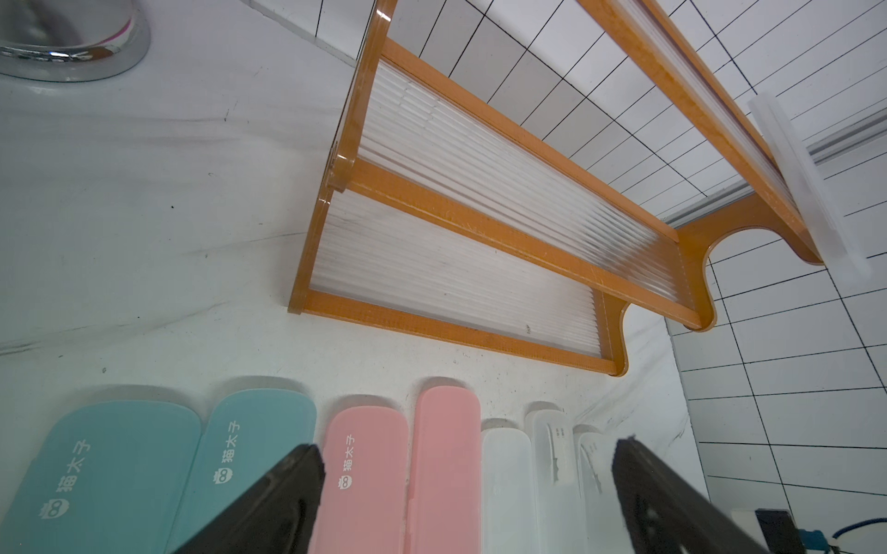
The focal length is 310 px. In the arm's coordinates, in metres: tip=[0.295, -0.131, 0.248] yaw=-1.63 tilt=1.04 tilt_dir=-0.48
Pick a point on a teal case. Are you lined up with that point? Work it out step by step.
Teal case: at (103, 485)
Spot straight below the gripper: (303, 441)
Offset right in the image ≈ -0.113 m
Offset up in the image ≈ -0.020 m
Image right, in the arm's axes = (cos(yaw), sin(yaw)) = (cos(-1.63), sin(-1.63)) = (-0.059, -0.998)
Image up, in the arm's axes = (-sin(yaw), cos(yaw)) = (0.998, -0.059)
Move = offset right × image right + offset up × image up = -0.113 × (-0.059, -0.998) + (-0.020) × (0.998, -0.059) = (-0.013, 0.114) m
New position = tip + move = (0.295, -0.131) + (-0.013, 0.114) = (0.282, -0.017) m
Length of the move = √((-0.013)² + 0.114²) = 0.115 m
Lined up (within 0.02 m)? 0.115 ≥ 0.02, so no
